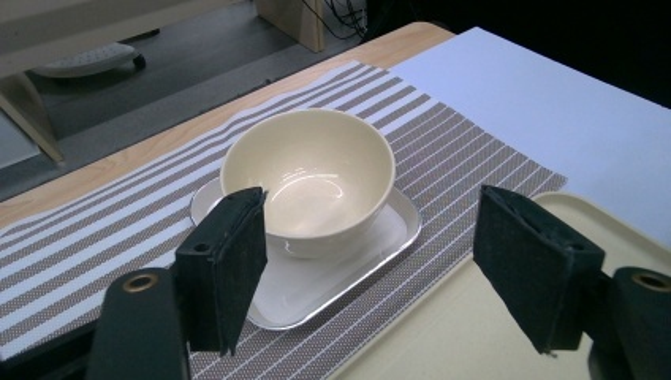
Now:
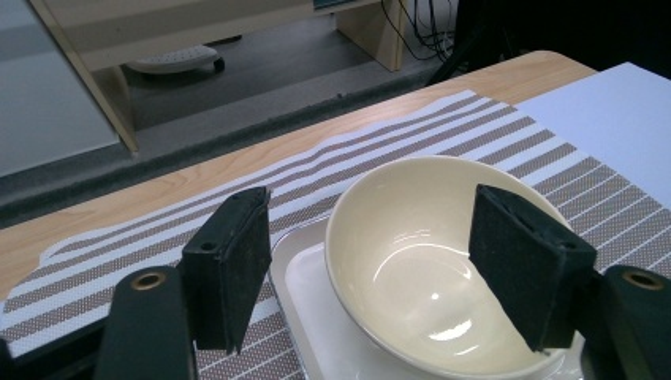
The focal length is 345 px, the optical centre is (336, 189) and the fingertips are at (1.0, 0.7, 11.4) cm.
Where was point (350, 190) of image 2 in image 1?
[239, 142]
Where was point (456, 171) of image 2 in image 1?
[323, 120]
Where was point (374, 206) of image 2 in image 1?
[261, 153]
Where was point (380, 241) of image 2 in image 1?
[271, 181]
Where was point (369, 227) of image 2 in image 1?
[259, 169]
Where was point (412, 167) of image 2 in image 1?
[287, 120]
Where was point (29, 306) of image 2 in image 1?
out of view
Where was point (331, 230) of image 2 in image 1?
[225, 174]
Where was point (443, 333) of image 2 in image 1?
[322, 233]
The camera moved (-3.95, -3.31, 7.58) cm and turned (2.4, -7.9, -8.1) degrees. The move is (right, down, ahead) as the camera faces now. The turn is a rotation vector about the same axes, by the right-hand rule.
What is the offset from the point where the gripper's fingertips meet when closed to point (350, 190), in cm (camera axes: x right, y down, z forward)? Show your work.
Same point in image 1: (239, 142)
Lens distortion: small
Corrected for the turn = (239, 142) rotated by (-2.4, 7.9, 8.1) degrees = (295, 148)
Disparity in x = 295 - 350 = -55 px
Pixels from centre = 295 - 336 = -41 px
Depth = (focal length * move right - pixels from centre * move ahead) / disparity = (345 * (-3.95) - (-41) * 7.58) / (-55) = (-1362.75 - (-310.78)) / (-55) = -1051.97 / (-55) = 19.1 cm
Right of the camera = (x - centre x) * depth / focal length = (350 - 336) * 19.1 / 345 = 0.8 cm
Down from the camera = (y - centre y) * depth / focal length = (190 - 189) * 19.1 / 345 = 0.1 cm
Offset = (right, down, depth) - fingertips = (0.8, 0.1, 19.1) - (1.0, 0.7, 11.4) = (-0.2, -0.6, 7.7) cm
Between the fingers? no
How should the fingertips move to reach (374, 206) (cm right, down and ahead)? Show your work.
Same point in image 1: (261, 153)
Lens distortion: small
Corrected for the turn = (261, 153) rotated by (-2.4, 7.9, 8.1) degrees = (314, 161)
Disparity in x = 314 - 374 = -60 px
Pixels from centre = 314 - 336 = -22 px
Depth = (focal length * move right - pixels from centre * move ahead) / disparity = (345 * (-3.95) - (-22) * 7.58) / (-60) = (-1362.75 - (-166.76)) / (-60) = -1195.99 / (-60) = 19.9 cm
Right of the camera = (x - centre x) * depth / focal length = (374 - 336) * 19.9 / 345 = 2.2 cm
Down from the camera = (y - centre y) * depth / focal length = (206 - 189) * 19.9 / 345 = 1.0 cm
Offset = (right, down, depth) - fingertips = (2.2, 1.0, 19.9) - (1.0, 0.7, 11.4) = (1.2, 0.3, 8.5) cm
Between the fingers? no
